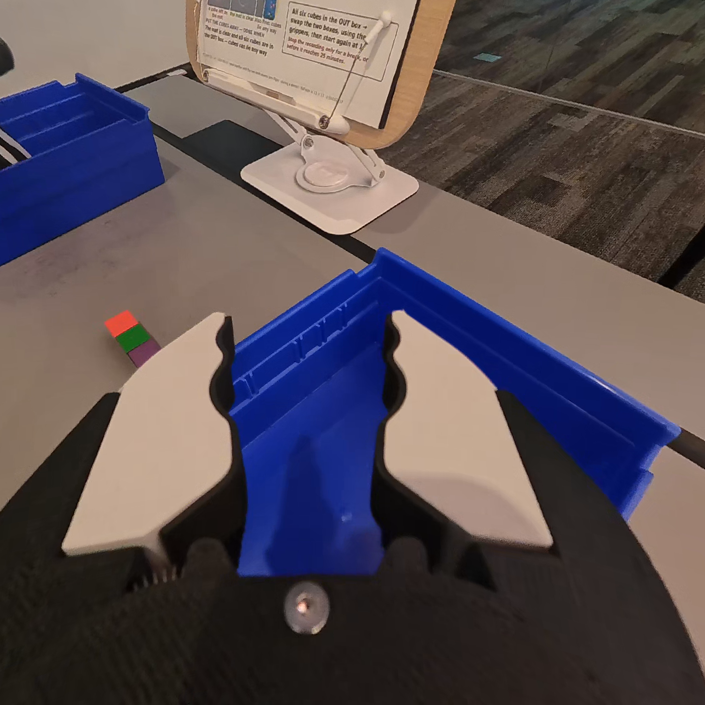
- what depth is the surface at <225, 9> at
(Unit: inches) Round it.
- Around 15 in.
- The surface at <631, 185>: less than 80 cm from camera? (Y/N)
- N
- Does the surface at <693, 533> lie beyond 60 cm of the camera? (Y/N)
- N
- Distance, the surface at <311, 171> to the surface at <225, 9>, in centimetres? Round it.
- I'd say 20 cm.
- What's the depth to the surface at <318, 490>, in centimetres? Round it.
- 30 cm or so.
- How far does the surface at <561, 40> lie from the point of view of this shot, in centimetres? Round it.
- Depth: 296 cm.
